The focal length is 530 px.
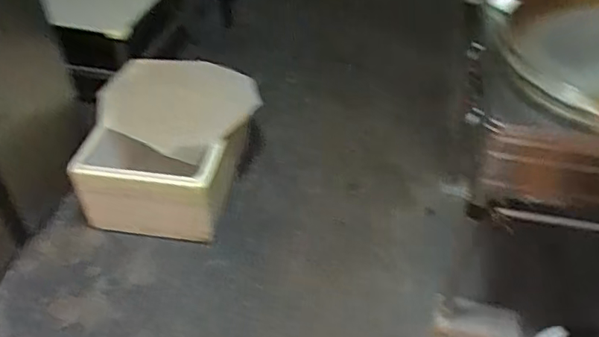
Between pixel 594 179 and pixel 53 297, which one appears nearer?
pixel 594 179

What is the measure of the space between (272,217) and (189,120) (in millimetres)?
462

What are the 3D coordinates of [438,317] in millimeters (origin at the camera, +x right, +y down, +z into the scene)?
(421, 450, 1606)

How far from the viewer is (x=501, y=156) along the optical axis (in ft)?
3.768

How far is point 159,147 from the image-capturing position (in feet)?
5.721

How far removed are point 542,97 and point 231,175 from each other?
3.760ft

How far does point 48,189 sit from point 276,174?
804 mm

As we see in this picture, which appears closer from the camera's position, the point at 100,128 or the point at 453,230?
the point at 100,128

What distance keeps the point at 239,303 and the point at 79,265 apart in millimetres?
547

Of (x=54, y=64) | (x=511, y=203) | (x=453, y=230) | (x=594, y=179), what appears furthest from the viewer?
(x=453, y=230)

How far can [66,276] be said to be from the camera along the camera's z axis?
1718 mm

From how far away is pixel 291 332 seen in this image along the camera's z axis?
1620 millimetres

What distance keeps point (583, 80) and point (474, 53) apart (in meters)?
0.296

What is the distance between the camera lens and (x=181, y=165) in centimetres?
175.2

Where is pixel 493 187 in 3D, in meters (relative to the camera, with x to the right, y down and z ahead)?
(0.446, 0.044, 1.218)

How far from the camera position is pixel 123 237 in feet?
5.966

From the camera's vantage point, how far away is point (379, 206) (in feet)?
6.658

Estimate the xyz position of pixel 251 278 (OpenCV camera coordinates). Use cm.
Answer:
(-15.9, 36.5, 175.8)

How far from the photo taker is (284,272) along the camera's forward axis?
1.773 m

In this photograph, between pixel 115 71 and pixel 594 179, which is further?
pixel 115 71

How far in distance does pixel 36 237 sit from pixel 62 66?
1.952ft

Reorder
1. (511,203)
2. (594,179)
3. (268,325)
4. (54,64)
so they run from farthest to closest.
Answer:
(54,64) > (268,325) > (511,203) > (594,179)

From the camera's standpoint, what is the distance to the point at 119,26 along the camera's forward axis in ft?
6.389
